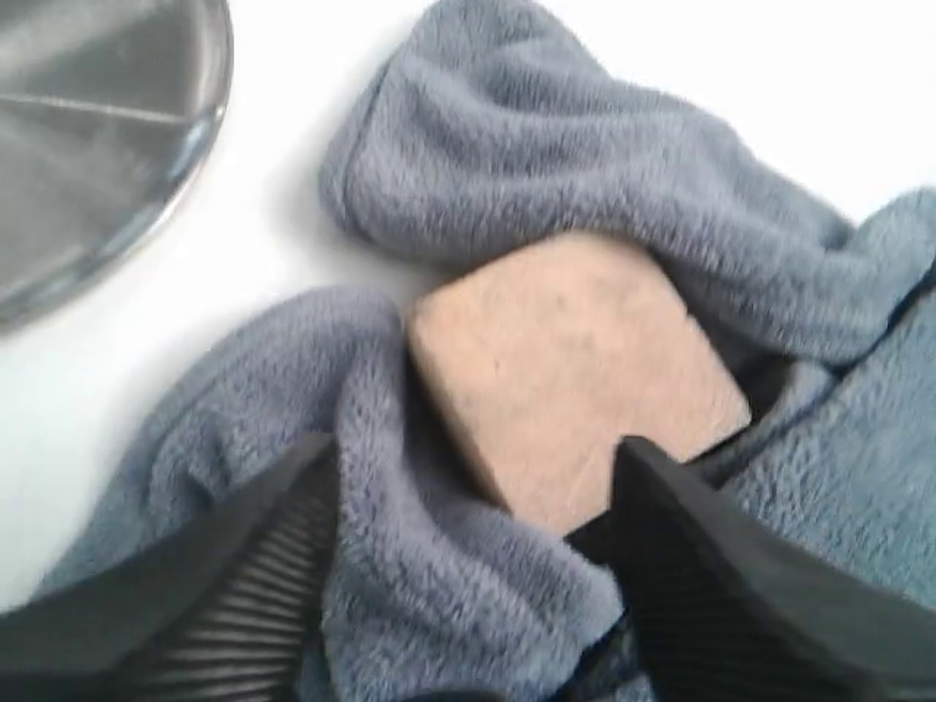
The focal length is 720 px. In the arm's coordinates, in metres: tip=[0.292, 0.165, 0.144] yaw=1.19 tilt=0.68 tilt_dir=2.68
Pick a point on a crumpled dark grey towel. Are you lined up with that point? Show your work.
Crumpled dark grey towel: at (616, 146)
Going straight down, the gripper lands at: (446, 537)
Error right in the image ≈ 0.054 m
Error up in the image ≈ 0.126 m
Image right, in the arm's axes = (cos(yaw), sin(yaw)) = (cos(1.19), sin(1.19)) = (0.372, 0.928)
Image up, in the arm's axes = (-sin(yaw), cos(yaw)) = (-0.928, 0.372)
Move = error right × image right + error up × image up = 0.054 × (0.372, 0.928) + 0.126 × (-0.928, 0.372) = (-0.097, 0.097) m
Target = tip + move = (0.292, 0.165) + (-0.097, 0.097) = (0.195, 0.262) m
Distance to move = √((-0.097)² + 0.097²) = 0.137 m
Lined up (within 0.02 m)? 0.137 ≥ 0.02, so no
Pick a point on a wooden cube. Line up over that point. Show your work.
Wooden cube: at (571, 373)
Going straight down, the gripper lands at: (446, 537)
Error right in the image ≈ 0.035 m
Error up in the image ≈ 0.047 m
Image right, in the arm's axes = (cos(yaw), sin(yaw)) = (cos(1.19), sin(1.19)) = (0.372, 0.928)
Image up, in the arm's axes = (-sin(yaw), cos(yaw)) = (-0.928, 0.372)
Move = error right × image right + error up × image up = 0.035 × (0.372, 0.928) + 0.047 × (-0.928, 0.372) = (-0.031, 0.050) m
Target = tip + move = (0.292, 0.165) + (-0.031, 0.050) = (0.261, 0.215) m
Distance to move = √((-0.031)² + 0.050²) = 0.059 m
Already lined up (within 0.02 m)? 0.059 ≥ 0.02, so no
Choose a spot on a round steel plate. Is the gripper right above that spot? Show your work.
Round steel plate: at (88, 133)
Going straight down, the gripper lands at: (446, 537)
Error right in the image ≈ -0.150 m
Error up in the image ≈ 0.163 m
Image right, in the arm's axes = (cos(yaw), sin(yaw)) = (cos(1.19), sin(1.19)) = (0.372, 0.928)
Image up, in the arm's axes = (-sin(yaw), cos(yaw)) = (-0.928, 0.372)
Move = error right × image right + error up × image up = -0.150 × (0.372, 0.928) + 0.163 × (-0.928, 0.372) = (-0.207, -0.079) m
Target = tip + move = (0.292, 0.165) + (-0.207, -0.079) = (0.085, 0.086) m
Distance to move = √((-0.207)² + (-0.079)²) = 0.222 m
Lined up (within 0.02 m)? 0.222 ≥ 0.02, so no
